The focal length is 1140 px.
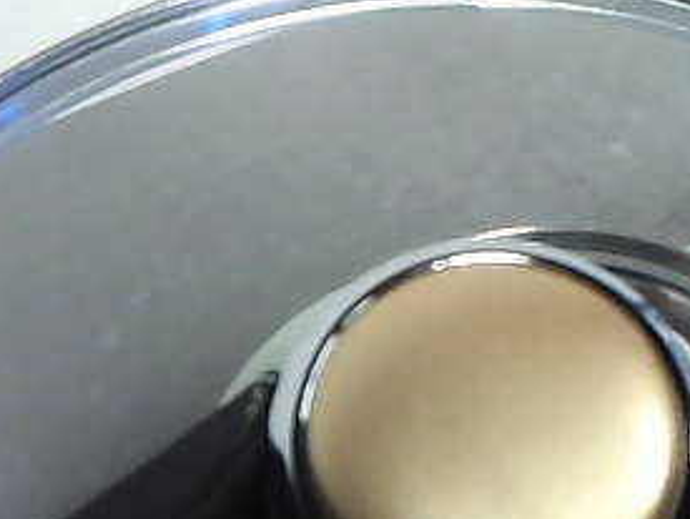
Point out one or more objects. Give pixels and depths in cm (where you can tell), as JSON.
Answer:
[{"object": "glass lid", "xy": [169, 199]}, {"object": "steamer handle", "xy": [498, 445], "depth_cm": 10.2}]

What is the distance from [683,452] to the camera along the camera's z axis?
10.3 cm

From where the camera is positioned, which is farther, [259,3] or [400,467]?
[259,3]

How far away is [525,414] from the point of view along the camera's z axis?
0.340 feet

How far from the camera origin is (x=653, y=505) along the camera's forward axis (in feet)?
0.326

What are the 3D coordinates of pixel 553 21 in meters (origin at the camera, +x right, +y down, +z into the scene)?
(0.035, -0.041, 0.189)

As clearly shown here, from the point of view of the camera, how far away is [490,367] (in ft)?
0.349

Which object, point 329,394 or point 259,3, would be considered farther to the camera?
point 259,3

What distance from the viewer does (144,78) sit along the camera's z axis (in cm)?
19.1

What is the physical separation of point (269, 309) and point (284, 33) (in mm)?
54

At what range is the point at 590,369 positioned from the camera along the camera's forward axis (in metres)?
0.105

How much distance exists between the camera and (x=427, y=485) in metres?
0.101

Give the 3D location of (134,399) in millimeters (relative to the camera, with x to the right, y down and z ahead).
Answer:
(-35, 24, 203)

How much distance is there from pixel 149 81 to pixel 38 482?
6.6cm

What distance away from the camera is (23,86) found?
183 millimetres

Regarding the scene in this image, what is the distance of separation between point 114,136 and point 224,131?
18 mm
